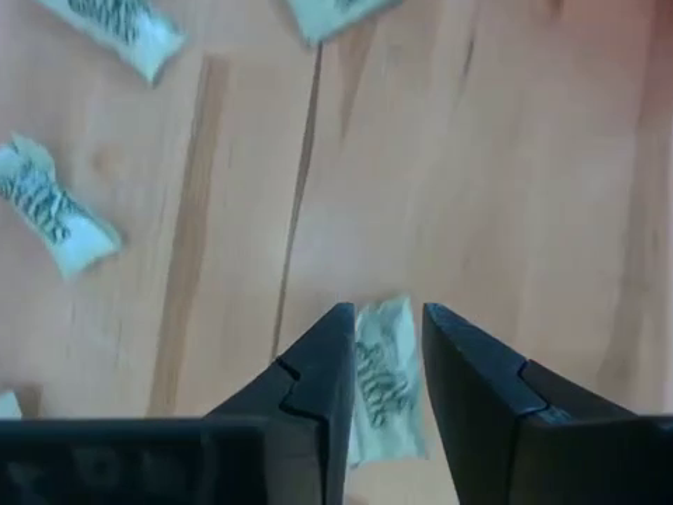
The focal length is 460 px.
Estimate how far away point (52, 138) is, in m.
0.175
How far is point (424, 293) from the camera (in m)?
0.166
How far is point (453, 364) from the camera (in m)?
0.081
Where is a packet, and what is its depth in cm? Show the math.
Location: (383, 379)
Edge pixels: (386, 299), (386, 459)
Span in pixels = 459 - 299 = 160 px
Physical span ~ 5.8 cm
Distance = focal length * physical span / span in pixels = 460 * 5.8 / 160 = 16.7 cm
